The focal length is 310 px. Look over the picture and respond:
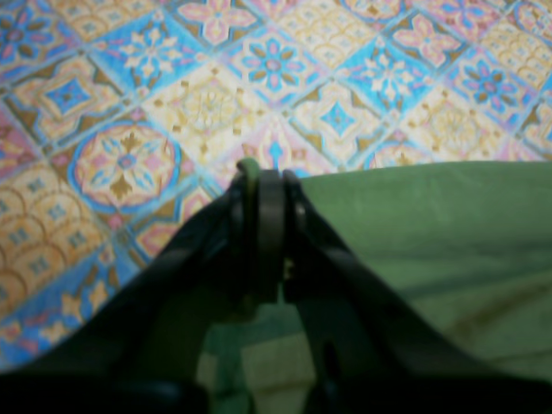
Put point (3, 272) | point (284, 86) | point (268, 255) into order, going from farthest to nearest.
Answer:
point (284, 86) → point (3, 272) → point (268, 255)

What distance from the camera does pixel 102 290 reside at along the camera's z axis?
0.211 metres

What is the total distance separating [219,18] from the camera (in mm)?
339

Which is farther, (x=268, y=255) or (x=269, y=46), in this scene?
(x=269, y=46)

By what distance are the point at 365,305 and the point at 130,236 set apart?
0.681 feet

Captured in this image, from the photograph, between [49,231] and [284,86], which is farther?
[284,86]

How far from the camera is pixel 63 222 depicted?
0.740 ft

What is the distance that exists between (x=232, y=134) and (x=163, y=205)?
89 millimetres

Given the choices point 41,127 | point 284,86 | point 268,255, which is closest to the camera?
point 268,255

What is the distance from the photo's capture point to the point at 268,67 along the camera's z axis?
31.9 cm

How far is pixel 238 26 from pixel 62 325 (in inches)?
12.69

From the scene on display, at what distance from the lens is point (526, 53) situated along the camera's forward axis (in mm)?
399

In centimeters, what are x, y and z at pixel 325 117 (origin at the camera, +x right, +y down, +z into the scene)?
(4.8, -8.7, 30.4)

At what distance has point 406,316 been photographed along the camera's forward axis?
0.063 metres

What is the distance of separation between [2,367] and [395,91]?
39.8cm

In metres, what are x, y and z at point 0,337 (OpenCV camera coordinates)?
(-0.177, 0.084, 0.191)

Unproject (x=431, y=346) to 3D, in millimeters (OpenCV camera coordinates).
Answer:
(28, 25, 57)

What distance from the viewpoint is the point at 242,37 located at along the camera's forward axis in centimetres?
33.1

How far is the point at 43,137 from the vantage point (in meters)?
0.251

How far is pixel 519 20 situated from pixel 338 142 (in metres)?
0.356

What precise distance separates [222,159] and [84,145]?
114mm

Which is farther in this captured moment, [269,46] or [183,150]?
[269,46]

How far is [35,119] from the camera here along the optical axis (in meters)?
0.257
